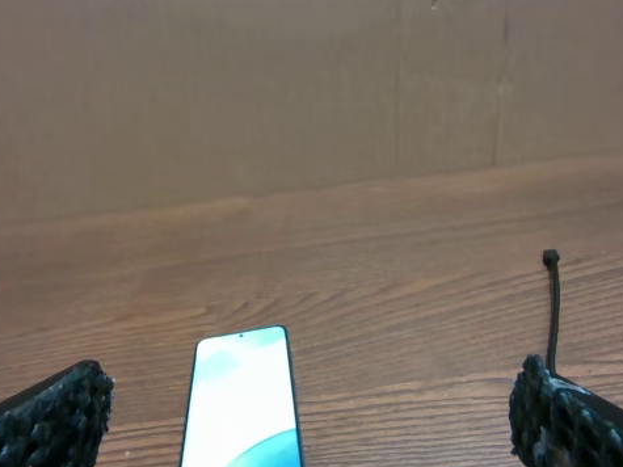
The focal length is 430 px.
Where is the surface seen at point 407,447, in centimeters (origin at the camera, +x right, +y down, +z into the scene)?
(5.9, 13.2, 26.0)

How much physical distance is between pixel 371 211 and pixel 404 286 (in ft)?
0.53

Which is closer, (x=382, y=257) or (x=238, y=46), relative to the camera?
(x=382, y=257)

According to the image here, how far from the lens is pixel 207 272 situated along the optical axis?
1.505 feet

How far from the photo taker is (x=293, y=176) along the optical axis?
0.62m

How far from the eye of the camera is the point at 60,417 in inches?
3.14

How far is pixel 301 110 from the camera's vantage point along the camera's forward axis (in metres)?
0.58

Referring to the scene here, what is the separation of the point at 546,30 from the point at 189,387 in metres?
0.61

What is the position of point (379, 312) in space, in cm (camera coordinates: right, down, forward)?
(6.0, 6.9, 37.3)

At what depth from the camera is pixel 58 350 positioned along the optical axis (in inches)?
14.64

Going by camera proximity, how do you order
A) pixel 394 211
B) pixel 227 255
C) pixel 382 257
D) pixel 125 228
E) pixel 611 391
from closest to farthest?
1. pixel 611 391
2. pixel 382 257
3. pixel 227 255
4. pixel 394 211
5. pixel 125 228

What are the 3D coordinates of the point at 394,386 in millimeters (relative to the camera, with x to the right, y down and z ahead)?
(59, 109, 302)

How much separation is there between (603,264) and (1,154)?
0.73 m

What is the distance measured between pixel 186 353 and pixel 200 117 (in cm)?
34.1

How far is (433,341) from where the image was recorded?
33.6cm

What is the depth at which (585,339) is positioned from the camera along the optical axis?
0.32m

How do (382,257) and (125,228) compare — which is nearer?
(382,257)

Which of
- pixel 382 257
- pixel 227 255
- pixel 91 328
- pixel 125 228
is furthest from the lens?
pixel 125 228

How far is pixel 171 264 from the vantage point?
1.577 feet

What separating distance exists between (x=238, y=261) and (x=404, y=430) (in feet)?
0.86

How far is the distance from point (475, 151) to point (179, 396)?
52.0 cm

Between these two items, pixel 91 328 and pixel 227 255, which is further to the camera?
pixel 227 255

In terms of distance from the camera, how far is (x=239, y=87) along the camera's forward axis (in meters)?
0.56
